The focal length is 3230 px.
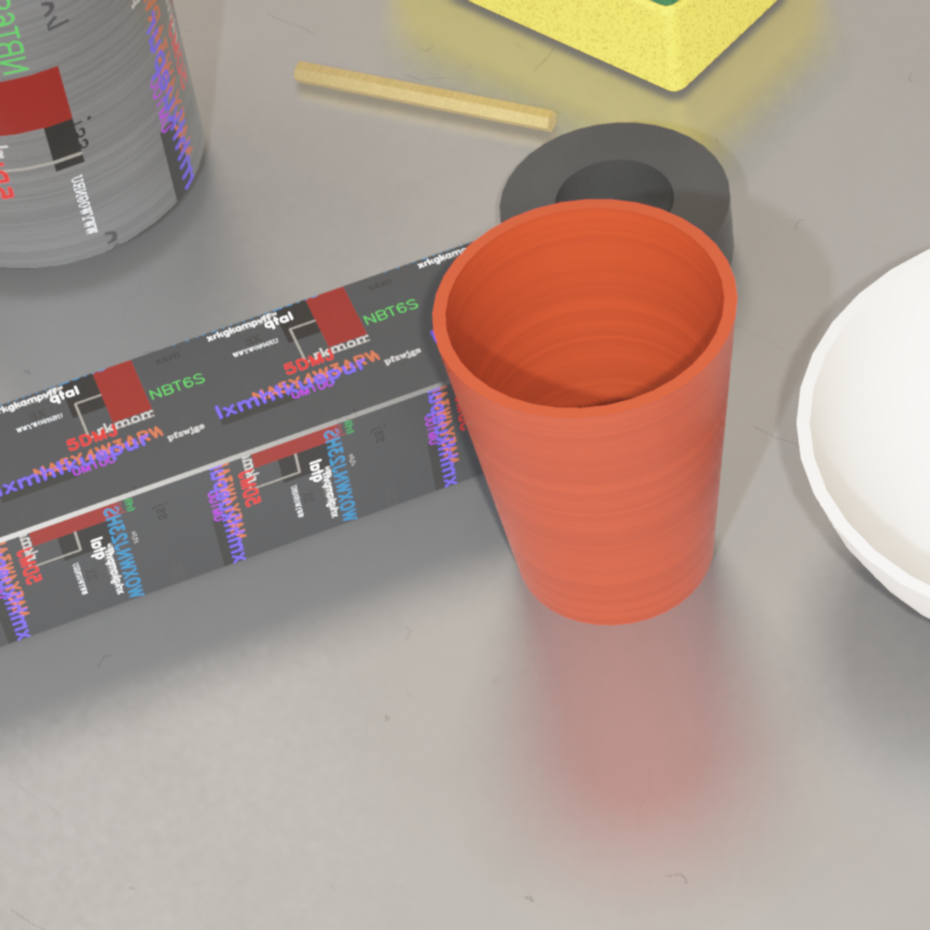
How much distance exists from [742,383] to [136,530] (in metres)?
0.16

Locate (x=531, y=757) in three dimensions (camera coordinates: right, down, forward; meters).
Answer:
(0.016, 0.070, 0.768)

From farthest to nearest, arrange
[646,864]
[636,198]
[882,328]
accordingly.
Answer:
1. [636,198]
2. [882,328]
3. [646,864]

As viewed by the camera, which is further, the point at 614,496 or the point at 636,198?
the point at 636,198

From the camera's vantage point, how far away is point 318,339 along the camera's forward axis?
2.677 feet

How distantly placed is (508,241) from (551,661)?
10.4cm

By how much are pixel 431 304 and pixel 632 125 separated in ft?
0.32

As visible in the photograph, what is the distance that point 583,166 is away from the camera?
2.869ft

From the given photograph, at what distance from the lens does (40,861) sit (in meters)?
0.76

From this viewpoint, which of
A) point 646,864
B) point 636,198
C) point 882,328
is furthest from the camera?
point 636,198

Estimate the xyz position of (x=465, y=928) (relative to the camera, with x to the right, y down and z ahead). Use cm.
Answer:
(0.0, 10.6, 73.7)

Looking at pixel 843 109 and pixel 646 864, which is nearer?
pixel 646 864

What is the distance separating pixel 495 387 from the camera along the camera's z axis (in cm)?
78.1

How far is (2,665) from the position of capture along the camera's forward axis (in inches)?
31.73

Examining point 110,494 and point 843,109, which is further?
point 843,109

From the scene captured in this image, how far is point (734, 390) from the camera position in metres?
0.84

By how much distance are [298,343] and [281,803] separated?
12.1cm

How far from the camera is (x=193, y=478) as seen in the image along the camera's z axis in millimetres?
792

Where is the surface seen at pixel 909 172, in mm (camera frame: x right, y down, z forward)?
(122, -80, 885)

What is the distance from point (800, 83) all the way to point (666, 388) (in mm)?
218

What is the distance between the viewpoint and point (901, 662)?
77.4cm

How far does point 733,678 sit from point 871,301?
10.0 cm

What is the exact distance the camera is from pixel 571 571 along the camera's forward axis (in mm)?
775
